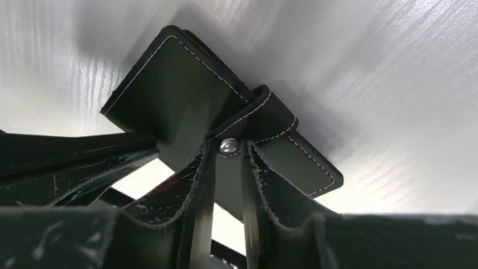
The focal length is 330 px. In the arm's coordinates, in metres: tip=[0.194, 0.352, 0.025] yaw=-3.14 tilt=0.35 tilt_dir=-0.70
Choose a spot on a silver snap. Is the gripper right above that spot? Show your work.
Silver snap: pixel (230, 144)
Going straight down, the gripper lands at: (229, 144)
Offset right in the image ≈ 0.001 m
Offset up in the image ≈ 0.002 m
Image right, in the arm's axes = (cos(yaw), sin(yaw)) = (cos(-3.14), sin(-3.14)) = (-1.000, -0.002)
Image up, in the arm's axes = (-sin(yaw), cos(yaw)) = (0.002, -1.000)
Move = offset right · image right + offset up · image up = 0.001 · (-1.000, -0.002) + 0.002 · (0.002, -1.000) = (-0.001, -0.002) m
Target = tip + move = (0.194, 0.352) + (-0.001, -0.002) = (0.193, 0.350) m
Length of the move = √((-0.001)² + (-0.002)²) = 0.002 m
Lined up (within 0.02 m)? 0.002 < 0.02, so yes
